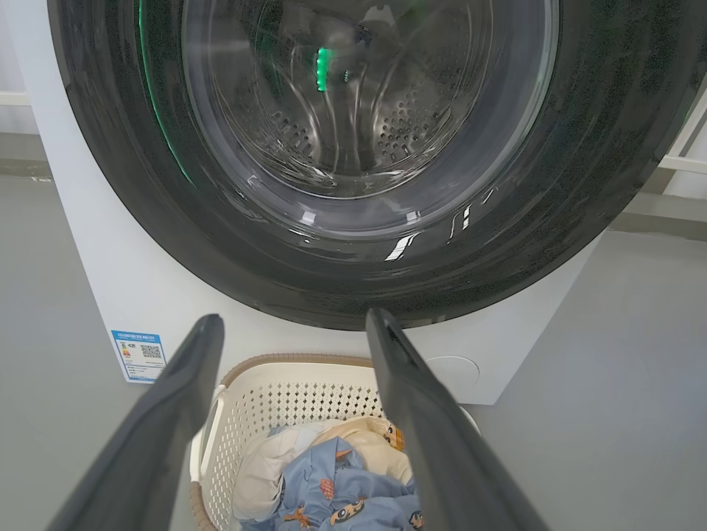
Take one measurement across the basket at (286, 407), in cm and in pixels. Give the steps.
Physical size ~ 23.3 cm
Edges: (192, 484), (351, 356)
Apparent size = sqrt((351 - 192)**2 + (484 - 356)**2) = 204 px
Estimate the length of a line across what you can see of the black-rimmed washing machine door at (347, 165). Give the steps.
Physical size ~ 46.8 cm
Edges: (99, 165), (656, 165)
Apparent size = 656 - 99 = 557 px
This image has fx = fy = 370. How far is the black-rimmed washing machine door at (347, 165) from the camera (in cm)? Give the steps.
Depth = focal length * physical size / apparent size = 370 * 46.8 / 557 = 31.1 cm
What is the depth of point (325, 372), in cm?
48.6
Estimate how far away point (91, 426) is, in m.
0.51
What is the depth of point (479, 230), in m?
0.35
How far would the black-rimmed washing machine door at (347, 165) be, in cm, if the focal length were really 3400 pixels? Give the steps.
Depth = focal length * physical size / apparent size = 3400 * 46.8 / 557 = 285.7 cm
